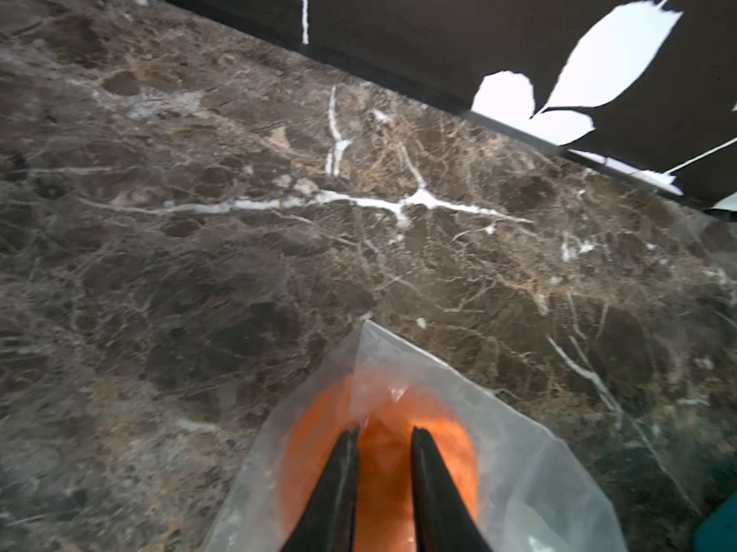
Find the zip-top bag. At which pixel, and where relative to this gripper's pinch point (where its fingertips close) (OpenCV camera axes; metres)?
[543, 478], offset (0.106, 0.070, 0.096)

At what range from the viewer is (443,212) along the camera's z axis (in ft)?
0.739

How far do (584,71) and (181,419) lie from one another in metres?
0.371

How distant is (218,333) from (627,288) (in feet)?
1.074

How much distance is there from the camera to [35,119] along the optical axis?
15.7 cm

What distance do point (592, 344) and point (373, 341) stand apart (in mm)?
181

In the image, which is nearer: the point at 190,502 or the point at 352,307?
the point at 190,502

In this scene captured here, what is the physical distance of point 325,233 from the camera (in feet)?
0.625

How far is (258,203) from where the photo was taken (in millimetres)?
182

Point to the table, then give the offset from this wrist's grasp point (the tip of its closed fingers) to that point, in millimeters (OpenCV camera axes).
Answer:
(184,239), offset (-99, -66, 68)

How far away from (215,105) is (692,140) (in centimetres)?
46.0

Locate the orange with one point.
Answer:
(313, 454)

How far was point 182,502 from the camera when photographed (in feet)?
0.444

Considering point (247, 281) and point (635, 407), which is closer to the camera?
point (247, 281)

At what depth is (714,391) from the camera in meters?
0.269

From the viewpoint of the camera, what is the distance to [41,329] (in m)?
0.136

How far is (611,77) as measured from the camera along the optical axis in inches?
10.29

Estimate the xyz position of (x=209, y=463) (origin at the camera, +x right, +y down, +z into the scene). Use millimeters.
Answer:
(-70, 78, 142)

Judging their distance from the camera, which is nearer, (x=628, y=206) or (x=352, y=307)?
(x=352, y=307)

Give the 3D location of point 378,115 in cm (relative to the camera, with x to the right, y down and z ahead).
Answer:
(0.8, -11.3, 23.0)
